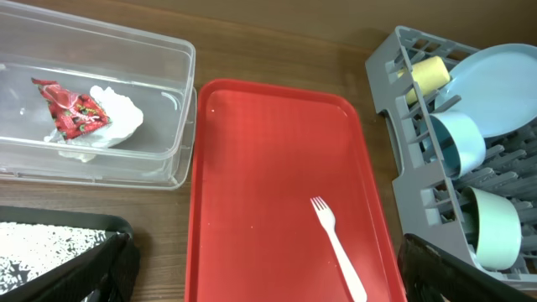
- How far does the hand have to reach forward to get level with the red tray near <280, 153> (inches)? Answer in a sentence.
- The approach depth from the fingertips to the red tray near <280, 153> is about 13 inches.
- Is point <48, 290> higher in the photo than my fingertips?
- No.
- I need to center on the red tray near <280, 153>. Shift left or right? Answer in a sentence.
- The red tray near <280, 153> is positioned to the gripper's right.
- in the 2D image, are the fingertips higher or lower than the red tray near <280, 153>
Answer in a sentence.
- The fingertips are lower in the 2D image.
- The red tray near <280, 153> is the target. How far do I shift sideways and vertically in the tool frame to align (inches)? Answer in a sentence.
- It's 1 inch to the right and 5 inches down in the gripper's frame.
